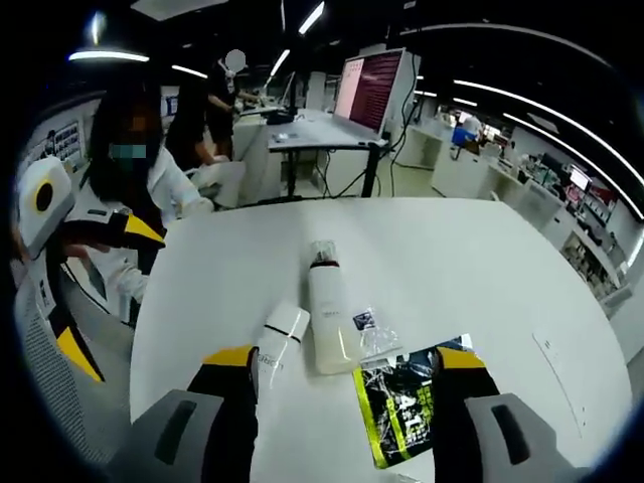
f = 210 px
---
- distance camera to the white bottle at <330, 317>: 20.0 centimeters
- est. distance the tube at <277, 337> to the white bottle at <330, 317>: 5.6 centimeters
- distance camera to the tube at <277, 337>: 18.4 centimeters
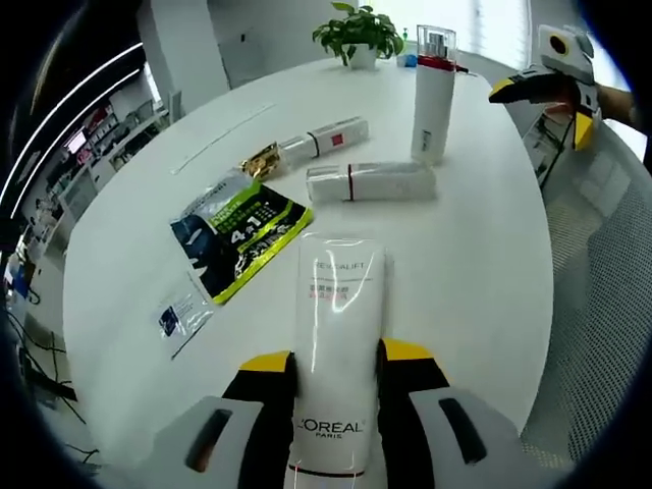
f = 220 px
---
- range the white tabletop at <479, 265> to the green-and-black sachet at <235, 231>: 22.8 centimeters
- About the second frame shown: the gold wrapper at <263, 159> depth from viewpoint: 25.8 centimeters
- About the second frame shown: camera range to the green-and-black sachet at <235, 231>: 19.9 centimeters
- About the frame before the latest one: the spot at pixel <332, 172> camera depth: 186.8 centimeters
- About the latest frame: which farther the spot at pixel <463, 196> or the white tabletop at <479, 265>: the spot at pixel <463, 196>
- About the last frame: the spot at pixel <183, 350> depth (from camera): 13.4 centimeters
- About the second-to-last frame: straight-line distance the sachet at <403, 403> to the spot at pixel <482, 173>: 257.5 centimeters
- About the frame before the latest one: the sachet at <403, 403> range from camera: 16.3 centimeters
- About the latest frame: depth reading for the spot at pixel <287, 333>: 14.1 centimeters
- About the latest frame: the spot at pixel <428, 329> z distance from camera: 13.0 centimeters
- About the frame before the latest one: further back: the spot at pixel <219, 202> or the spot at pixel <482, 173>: the spot at pixel <482, 173>
